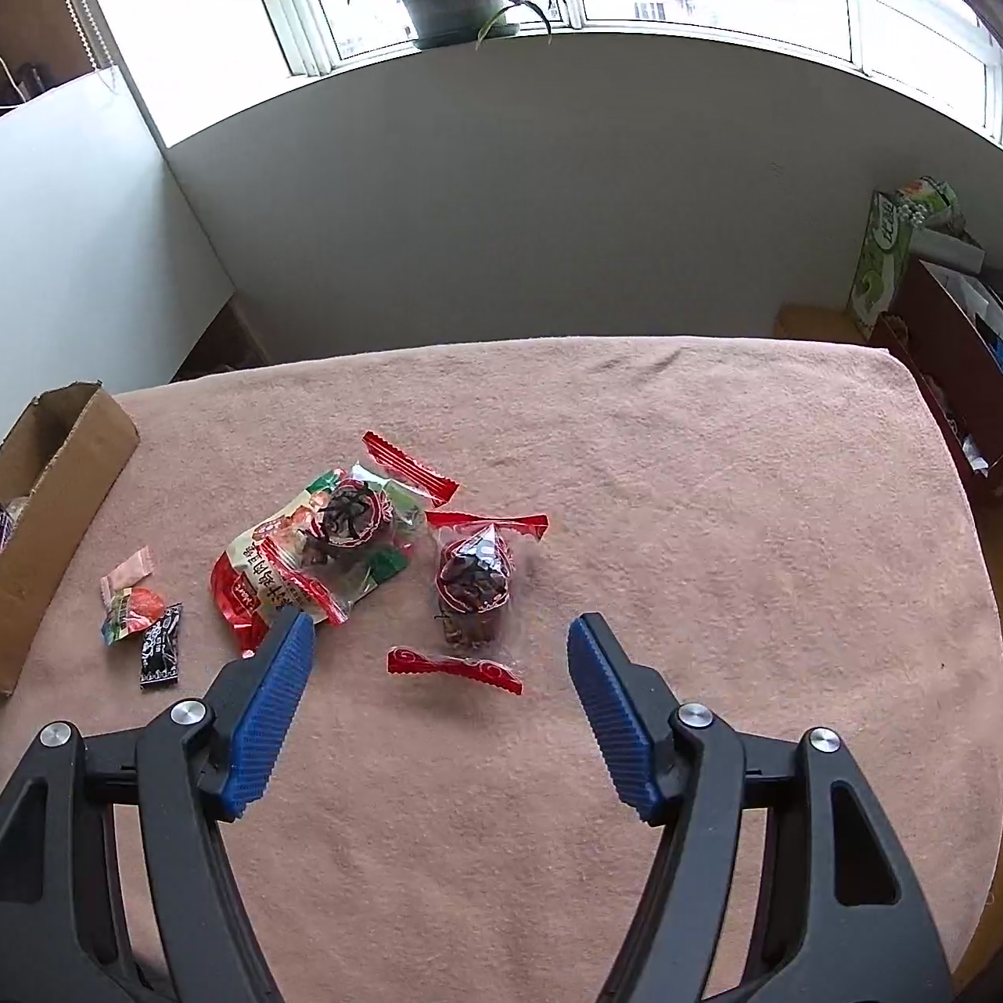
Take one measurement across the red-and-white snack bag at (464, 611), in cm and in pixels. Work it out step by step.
True size: about 6.7 cm
Opposite edges: (454, 675), (479, 516)
Size in pixels = sqrt((479 - 454)^2 + (675 - 516)^2) = 161 px
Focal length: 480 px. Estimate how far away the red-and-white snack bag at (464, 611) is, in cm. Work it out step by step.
Depth = focal length * true size / size in pixels = 480 * 6.7 / 161 = 20.0 cm
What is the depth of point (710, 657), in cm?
16.7
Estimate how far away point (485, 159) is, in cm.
55.3
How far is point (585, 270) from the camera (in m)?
0.672
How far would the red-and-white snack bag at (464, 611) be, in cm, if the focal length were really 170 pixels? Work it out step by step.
Depth = focal length * true size / size in pixels = 170 * 6.7 / 161 = 7.1 cm
